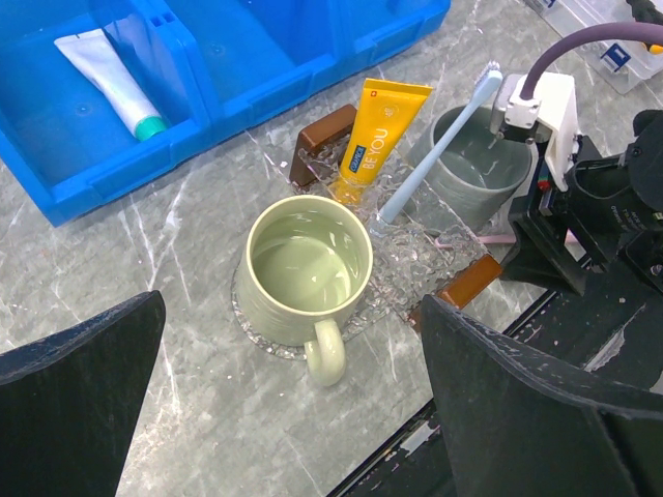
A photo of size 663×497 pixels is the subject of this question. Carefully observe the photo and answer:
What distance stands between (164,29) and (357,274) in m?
0.242

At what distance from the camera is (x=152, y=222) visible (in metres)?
0.394

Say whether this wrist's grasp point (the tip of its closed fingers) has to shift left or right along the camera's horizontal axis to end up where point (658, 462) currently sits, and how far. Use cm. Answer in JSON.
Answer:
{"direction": "right", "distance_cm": 5.2}

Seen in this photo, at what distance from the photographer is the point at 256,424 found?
34.9 centimetres

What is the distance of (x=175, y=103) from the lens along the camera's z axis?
0.382 m

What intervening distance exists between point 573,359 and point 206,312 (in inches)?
13.25

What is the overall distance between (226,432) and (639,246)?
17.42 inches

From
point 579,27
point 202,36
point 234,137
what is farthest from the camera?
point 579,27

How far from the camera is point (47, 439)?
8.1 cm

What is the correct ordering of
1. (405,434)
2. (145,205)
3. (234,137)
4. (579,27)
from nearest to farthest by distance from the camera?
(405,434) → (145,205) → (234,137) → (579,27)

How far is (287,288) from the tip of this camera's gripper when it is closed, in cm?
24.5

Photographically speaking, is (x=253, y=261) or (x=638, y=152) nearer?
(x=638, y=152)

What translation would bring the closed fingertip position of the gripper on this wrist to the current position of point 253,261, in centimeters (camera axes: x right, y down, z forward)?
(-5.3, -0.7, 22.8)

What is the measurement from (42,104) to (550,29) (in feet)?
2.014

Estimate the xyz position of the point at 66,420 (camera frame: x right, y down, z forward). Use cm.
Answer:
(-5.4, 3.6, 8.8)

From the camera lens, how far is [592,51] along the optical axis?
58.1cm

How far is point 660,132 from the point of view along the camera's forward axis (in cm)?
23.8

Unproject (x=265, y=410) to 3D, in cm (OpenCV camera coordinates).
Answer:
(-5.3, 13.0, 35.4)

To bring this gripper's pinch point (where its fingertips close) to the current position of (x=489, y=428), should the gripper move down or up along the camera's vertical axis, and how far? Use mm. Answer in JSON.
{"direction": "down", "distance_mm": 19}

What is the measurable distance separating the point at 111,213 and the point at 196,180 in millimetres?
81

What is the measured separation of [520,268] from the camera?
394 millimetres

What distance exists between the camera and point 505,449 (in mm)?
87

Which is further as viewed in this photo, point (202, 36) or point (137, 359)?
point (202, 36)

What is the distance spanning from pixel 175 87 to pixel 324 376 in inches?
10.32

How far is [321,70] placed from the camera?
1.409 ft

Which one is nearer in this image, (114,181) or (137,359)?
(137,359)

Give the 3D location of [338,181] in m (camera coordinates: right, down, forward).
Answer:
(0.005, -0.057, 0.382)
